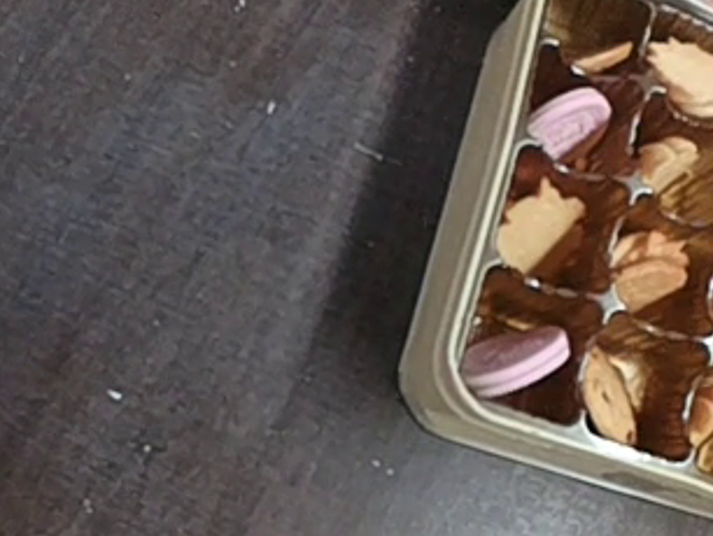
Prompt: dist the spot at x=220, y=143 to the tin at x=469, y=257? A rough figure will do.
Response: roughly 11 centimetres

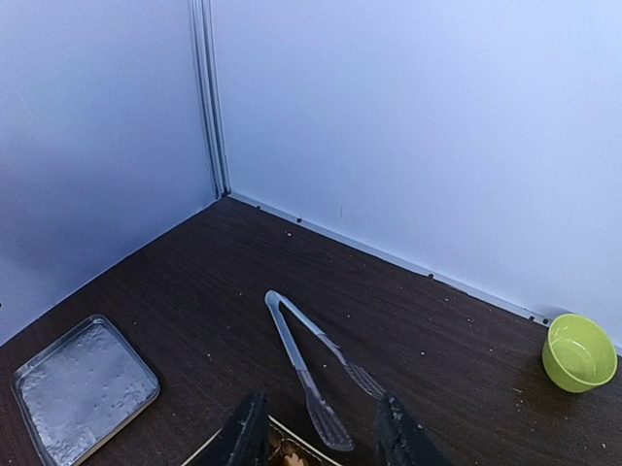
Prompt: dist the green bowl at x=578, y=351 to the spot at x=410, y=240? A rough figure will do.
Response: roughly 32 centimetres

